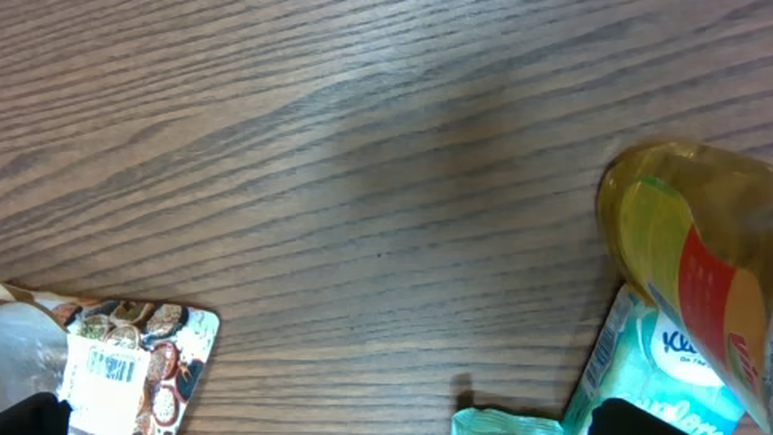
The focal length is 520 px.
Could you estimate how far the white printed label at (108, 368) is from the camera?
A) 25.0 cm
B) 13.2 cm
A
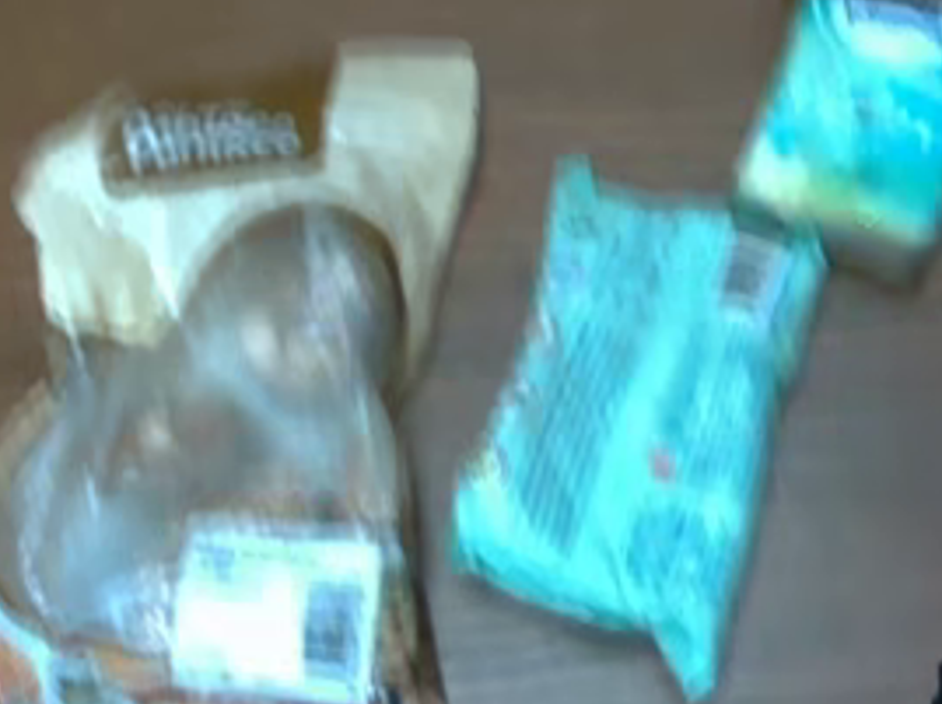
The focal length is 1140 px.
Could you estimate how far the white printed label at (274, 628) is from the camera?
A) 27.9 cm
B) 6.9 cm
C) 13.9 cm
A
